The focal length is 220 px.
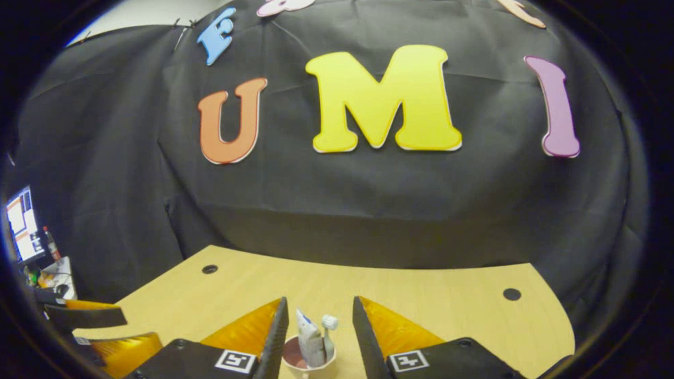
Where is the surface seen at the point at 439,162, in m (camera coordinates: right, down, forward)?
(0.226, -0.071, 0.442)

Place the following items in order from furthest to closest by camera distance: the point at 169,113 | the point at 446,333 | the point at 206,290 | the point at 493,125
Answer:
the point at 169,113
the point at 206,290
the point at 493,125
the point at 446,333

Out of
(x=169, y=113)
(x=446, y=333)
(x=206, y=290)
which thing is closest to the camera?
(x=446, y=333)

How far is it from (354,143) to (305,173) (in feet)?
0.493

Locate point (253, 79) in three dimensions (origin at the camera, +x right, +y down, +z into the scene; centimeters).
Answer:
(-24.5, -38.9, 55.3)

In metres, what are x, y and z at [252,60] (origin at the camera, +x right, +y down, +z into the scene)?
(-0.260, -0.484, 0.546)

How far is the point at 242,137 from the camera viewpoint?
23.22 inches

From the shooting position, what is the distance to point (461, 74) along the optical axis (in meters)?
0.377

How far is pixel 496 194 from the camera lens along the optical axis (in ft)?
1.324

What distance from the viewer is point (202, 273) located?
20.05 inches

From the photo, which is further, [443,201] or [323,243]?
[323,243]

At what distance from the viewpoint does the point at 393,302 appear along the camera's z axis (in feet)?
1.274

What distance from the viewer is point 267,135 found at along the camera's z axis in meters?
0.564

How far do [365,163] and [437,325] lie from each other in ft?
1.391

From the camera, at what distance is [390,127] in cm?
46.6

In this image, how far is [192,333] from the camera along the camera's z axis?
0.271 m

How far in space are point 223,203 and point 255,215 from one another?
13.9 centimetres

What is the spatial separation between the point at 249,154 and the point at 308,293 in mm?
459

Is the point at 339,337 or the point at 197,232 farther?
the point at 197,232

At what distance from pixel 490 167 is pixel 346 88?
0.393 m

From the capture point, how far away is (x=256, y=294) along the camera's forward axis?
431 millimetres

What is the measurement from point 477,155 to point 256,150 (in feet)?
1.862

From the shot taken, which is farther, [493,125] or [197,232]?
[197,232]
